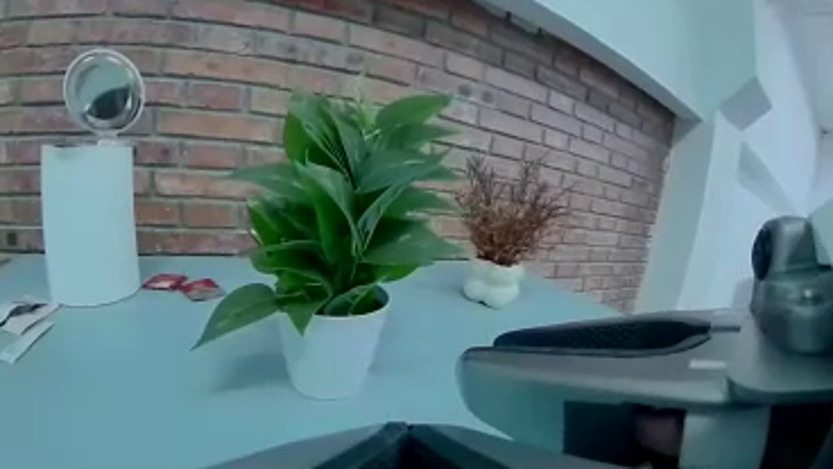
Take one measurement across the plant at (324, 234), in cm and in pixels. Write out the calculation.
True span ≈ 16.7 cm
Endpoints: (316, 99), (329, 314)
Span in pixels = √((329 - 316)² + (314 - 99)²) = 215 px
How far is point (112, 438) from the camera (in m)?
0.197
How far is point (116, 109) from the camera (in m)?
0.404
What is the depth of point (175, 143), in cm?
55.7
